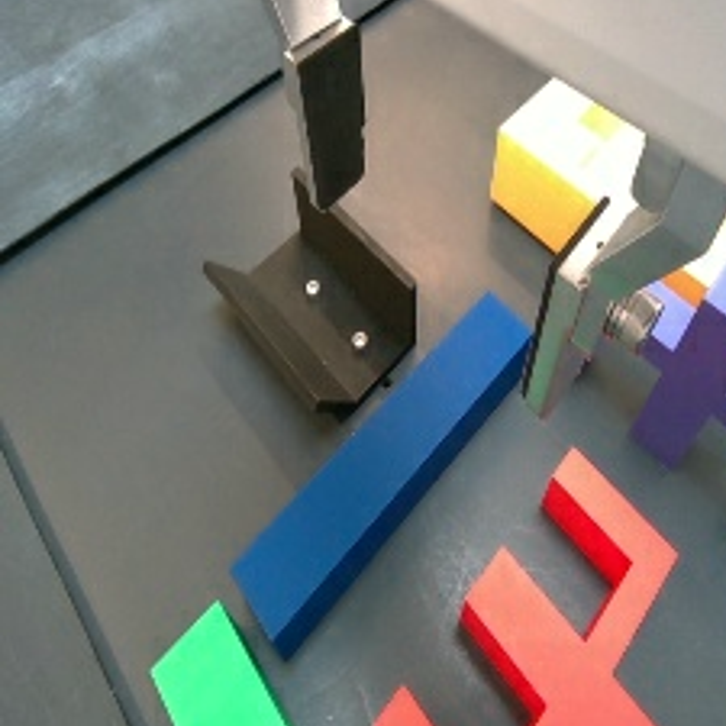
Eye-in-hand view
1. If you reflected this image in a mirror held along its side edge, would the reflection show the blue block at (292, 575) to the right or left of the red zigzag block at (582, 717)?
Right
2. If the gripper were lined up over the blue block at (292, 575) but meant to reach the red zigzag block at (582, 717), which way should it shift in the image, left or right?
Right
3. Would the blue block at (292, 575) have a bigger row number than the red zigzag block at (582, 717) in an image array where row 0 is the top?
No
